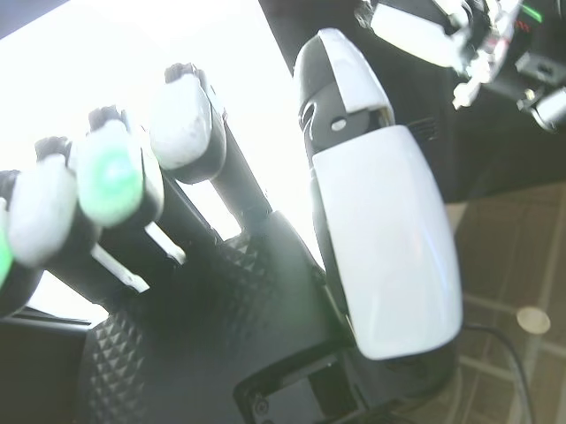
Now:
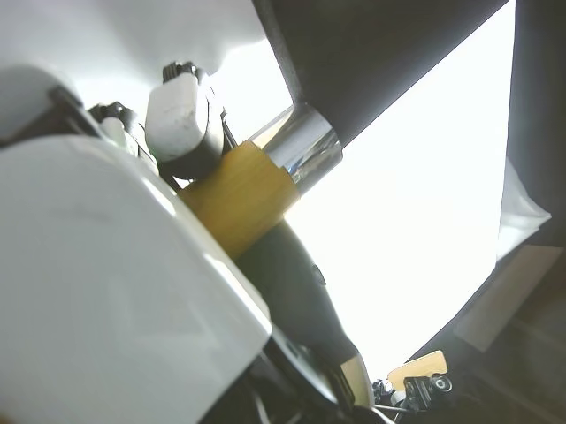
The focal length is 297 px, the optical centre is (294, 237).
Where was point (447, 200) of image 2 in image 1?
[255, 166]
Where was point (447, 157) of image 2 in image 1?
[239, 128]
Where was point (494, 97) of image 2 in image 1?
[272, 77]
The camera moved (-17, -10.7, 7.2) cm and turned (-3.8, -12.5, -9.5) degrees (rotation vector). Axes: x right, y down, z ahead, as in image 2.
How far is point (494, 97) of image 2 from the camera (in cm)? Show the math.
Same point in image 1: (272, 77)
Lens distortion: too large to triangulate
Depth ≈ 41.3 cm
